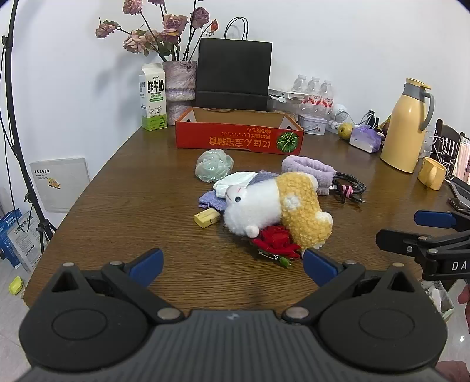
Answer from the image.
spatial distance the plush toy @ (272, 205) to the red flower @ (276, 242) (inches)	1.6
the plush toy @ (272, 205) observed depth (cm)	24.6
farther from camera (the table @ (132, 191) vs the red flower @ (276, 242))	table
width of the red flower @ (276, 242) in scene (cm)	3.3
